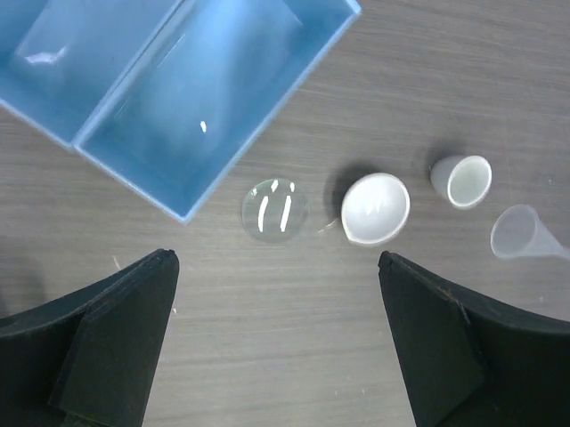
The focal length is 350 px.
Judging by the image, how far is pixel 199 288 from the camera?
31.4 cm

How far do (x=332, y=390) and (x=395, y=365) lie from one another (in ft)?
0.260

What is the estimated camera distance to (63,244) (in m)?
0.275

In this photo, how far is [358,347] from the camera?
0.380m

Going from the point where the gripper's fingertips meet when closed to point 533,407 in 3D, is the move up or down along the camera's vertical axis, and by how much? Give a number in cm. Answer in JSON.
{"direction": "down", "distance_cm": 1.7}

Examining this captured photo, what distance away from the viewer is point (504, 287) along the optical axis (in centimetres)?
40.6

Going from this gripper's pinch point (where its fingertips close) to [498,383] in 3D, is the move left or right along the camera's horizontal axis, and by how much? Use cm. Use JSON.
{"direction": "right", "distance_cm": 4.6}

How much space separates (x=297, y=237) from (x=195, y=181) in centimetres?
10.8

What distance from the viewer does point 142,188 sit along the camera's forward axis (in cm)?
21.2

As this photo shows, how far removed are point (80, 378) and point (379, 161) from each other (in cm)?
28.8

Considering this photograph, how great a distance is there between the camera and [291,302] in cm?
34.2

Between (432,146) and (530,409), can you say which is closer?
(530,409)

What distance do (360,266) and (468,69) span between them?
207 mm

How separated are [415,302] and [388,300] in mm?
28

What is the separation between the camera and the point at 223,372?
34.7cm

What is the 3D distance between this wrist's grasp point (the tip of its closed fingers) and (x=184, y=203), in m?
0.111

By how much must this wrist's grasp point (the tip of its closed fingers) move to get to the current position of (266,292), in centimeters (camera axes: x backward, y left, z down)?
(-18.2, 1.5, 5.5)

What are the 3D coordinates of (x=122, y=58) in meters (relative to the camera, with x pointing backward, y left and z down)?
(-0.247, 0.116, -0.112)

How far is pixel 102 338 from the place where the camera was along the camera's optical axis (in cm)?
8.6

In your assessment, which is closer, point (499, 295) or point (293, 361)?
point (293, 361)

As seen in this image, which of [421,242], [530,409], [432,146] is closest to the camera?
[530,409]

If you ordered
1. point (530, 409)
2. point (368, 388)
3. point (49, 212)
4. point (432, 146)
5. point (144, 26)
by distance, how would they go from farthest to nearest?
point (368, 388), point (432, 146), point (49, 212), point (144, 26), point (530, 409)

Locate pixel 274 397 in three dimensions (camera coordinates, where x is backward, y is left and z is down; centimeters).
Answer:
(-37.3, 1.2, 19.5)

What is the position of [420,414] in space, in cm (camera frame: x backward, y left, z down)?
(-10.7, -4.2, 6.1)

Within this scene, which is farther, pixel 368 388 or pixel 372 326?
pixel 368 388

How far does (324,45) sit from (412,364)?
0.177m

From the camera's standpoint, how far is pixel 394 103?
306 mm
